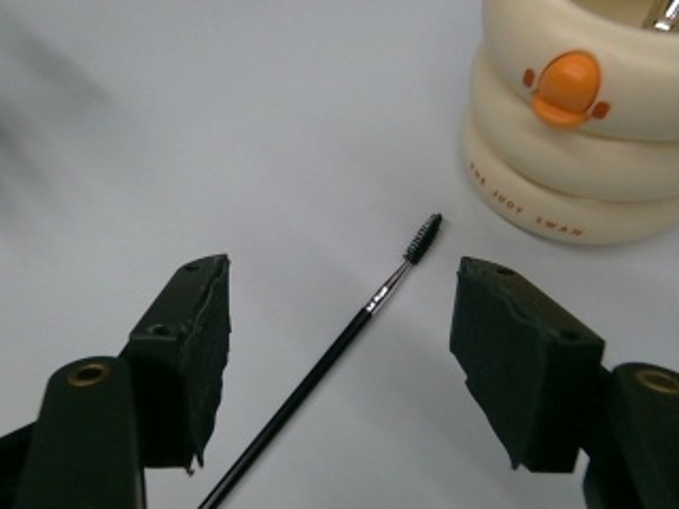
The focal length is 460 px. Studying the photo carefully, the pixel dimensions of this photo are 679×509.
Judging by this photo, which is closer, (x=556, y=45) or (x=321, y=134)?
(x=556, y=45)

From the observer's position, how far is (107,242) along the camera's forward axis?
24.0 cm

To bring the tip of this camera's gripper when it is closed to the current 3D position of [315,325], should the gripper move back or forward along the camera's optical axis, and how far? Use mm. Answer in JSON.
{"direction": "forward", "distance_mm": 93}

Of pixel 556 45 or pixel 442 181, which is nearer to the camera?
pixel 556 45

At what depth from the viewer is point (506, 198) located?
0.20 m

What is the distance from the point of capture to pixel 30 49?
0.33m

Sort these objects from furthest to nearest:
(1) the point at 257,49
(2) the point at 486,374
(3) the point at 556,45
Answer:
1. (1) the point at 257,49
2. (3) the point at 556,45
3. (2) the point at 486,374

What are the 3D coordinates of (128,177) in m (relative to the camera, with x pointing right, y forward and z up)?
(-0.124, 0.258, 0.045)

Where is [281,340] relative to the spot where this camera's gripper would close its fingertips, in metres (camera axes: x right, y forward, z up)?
(-0.024, 0.091, -0.030)

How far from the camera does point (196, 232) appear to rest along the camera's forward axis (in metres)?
0.23

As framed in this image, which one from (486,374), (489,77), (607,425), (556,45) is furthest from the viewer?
(489,77)

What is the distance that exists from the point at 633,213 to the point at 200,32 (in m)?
0.28

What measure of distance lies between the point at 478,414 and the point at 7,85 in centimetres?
37.2

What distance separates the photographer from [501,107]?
169mm

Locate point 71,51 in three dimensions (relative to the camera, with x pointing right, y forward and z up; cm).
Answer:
(-19.7, 31.9, 14.9)

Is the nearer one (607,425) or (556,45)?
(607,425)

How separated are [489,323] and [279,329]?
0.430ft

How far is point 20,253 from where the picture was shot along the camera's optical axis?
24.5 centimetres

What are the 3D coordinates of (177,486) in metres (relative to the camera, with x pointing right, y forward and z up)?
(-0.067, 0.183, -0.096)

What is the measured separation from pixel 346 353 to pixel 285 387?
0.03 meters

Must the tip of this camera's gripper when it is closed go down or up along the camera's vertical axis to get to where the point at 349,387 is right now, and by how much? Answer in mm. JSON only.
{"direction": "down", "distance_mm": 46}

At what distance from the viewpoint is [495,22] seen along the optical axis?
151 millimetres

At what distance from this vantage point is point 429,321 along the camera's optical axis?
0.20 metres

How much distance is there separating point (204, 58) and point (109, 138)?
0.267ft

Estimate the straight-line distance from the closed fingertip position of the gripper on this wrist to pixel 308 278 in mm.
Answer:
103

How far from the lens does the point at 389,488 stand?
174mm

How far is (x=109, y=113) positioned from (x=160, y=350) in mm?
271
